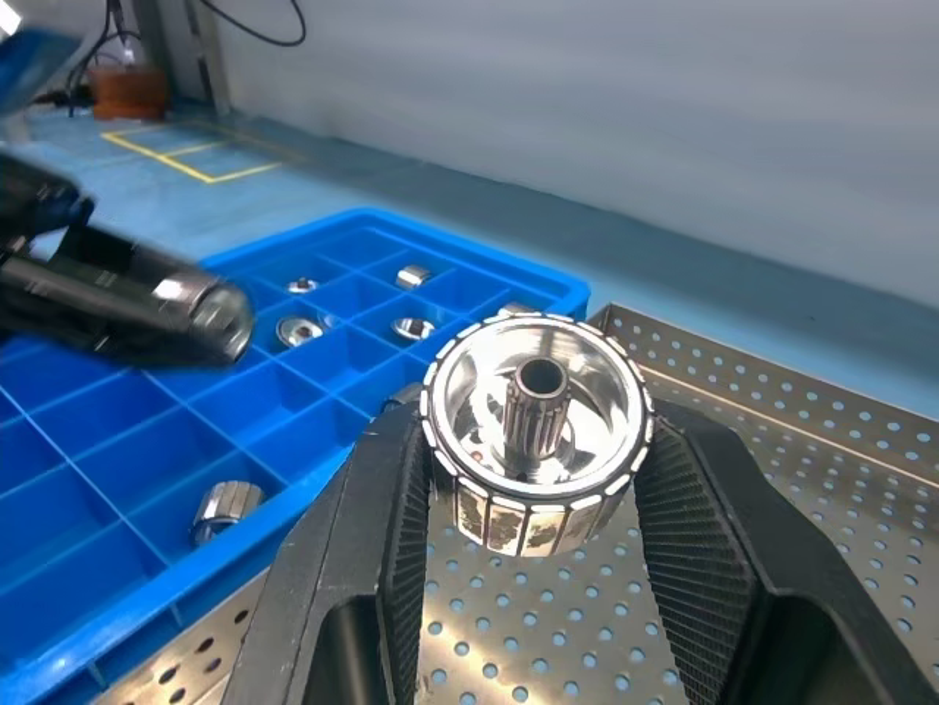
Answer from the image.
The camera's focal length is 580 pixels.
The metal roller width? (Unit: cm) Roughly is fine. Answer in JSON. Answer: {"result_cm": 3}
